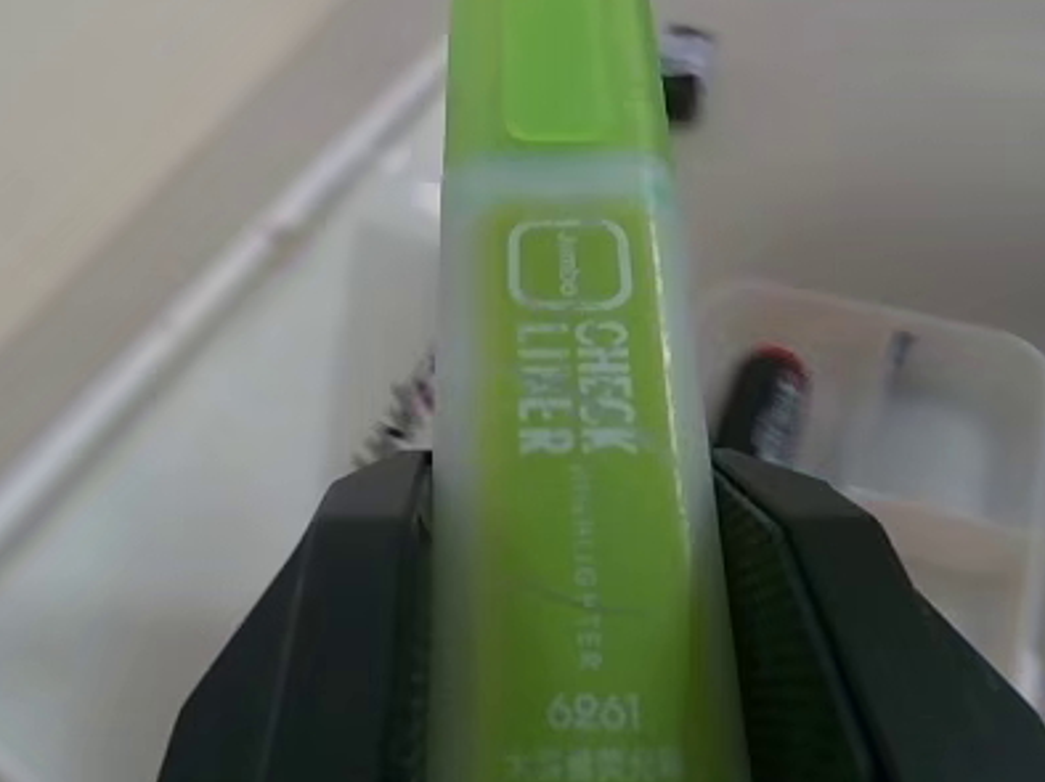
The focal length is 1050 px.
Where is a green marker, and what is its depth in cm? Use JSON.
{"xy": [582, 526], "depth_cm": 8.3}
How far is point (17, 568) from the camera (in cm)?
13.3
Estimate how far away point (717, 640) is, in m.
0.08
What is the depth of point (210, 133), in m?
0.38
